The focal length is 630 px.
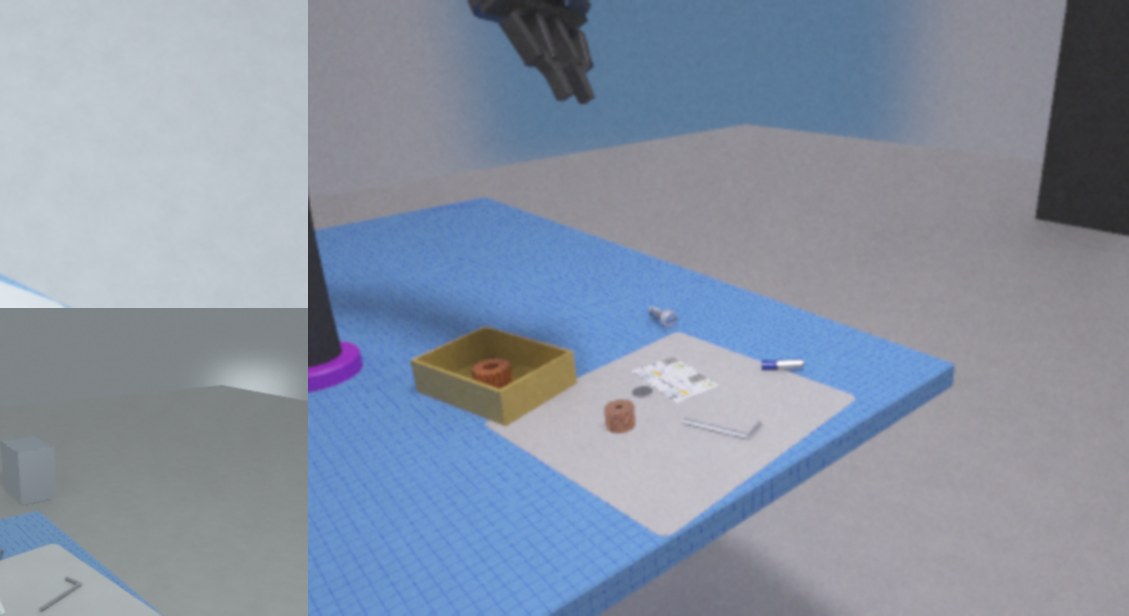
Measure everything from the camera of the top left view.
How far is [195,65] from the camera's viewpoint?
1665 millimetres

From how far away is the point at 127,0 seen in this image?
169.4cm

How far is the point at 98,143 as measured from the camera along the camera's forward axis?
1.409 meters

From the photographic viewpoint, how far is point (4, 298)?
46.3 cm

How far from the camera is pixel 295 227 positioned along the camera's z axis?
151.2 centimetres
